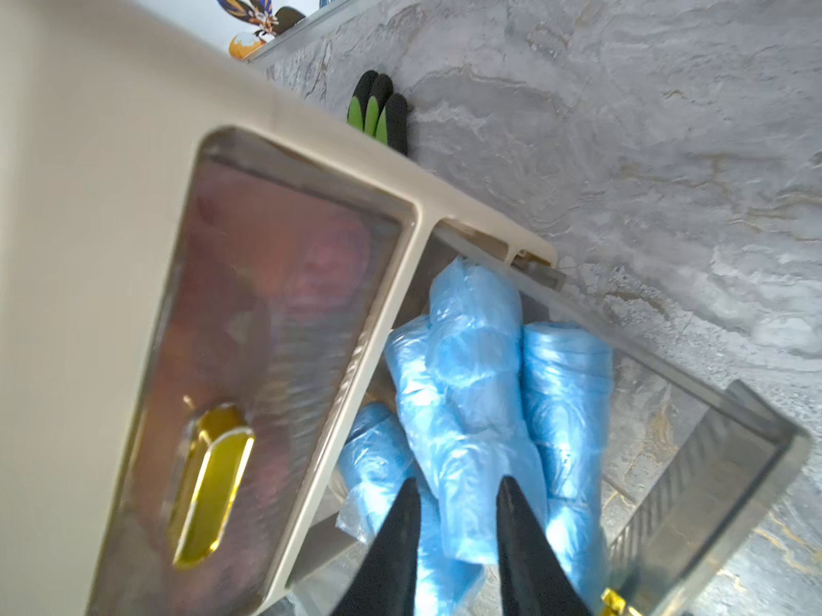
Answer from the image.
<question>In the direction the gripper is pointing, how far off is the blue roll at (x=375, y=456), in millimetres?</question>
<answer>~66 mm.</answer>
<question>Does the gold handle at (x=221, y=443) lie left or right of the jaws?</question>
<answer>Left.</answer>
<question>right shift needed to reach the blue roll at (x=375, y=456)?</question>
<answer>Nope.</answer>
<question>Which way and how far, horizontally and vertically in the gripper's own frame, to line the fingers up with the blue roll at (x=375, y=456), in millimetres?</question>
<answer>47 mm left, 62 mm down.</answer>
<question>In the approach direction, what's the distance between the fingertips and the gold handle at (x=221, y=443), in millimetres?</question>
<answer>~5 mm.</answer>
